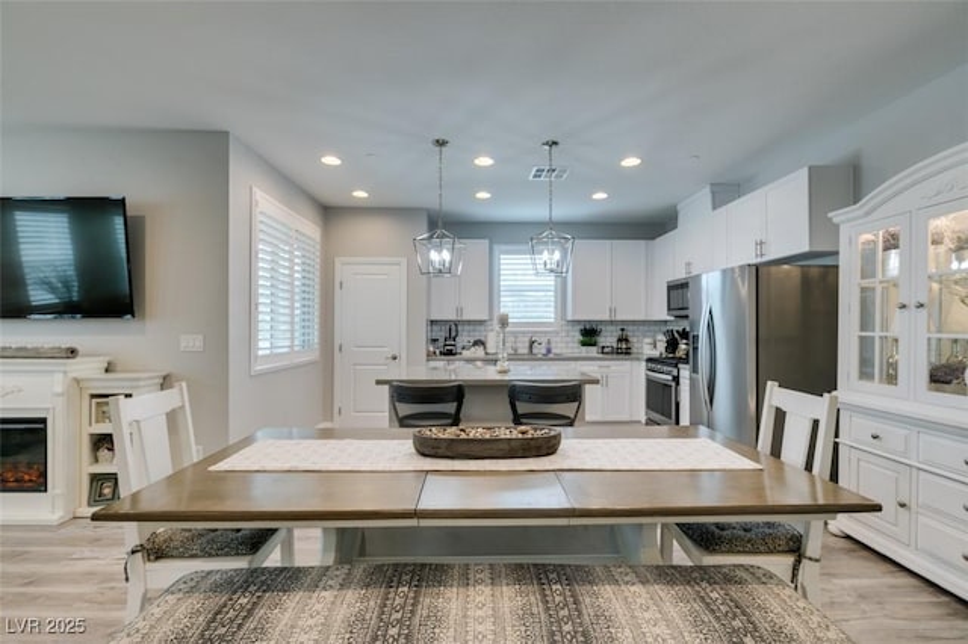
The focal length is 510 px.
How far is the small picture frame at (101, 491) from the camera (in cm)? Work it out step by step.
Endpoints: (98, 473), (98, 505)
Actual size ≈ 20.8 cm
Size in the image = 505 - 473 = 32 px
Depth = focal length · actual size / size in the image = 510 · 20.8 / 32 = 331.5 cm
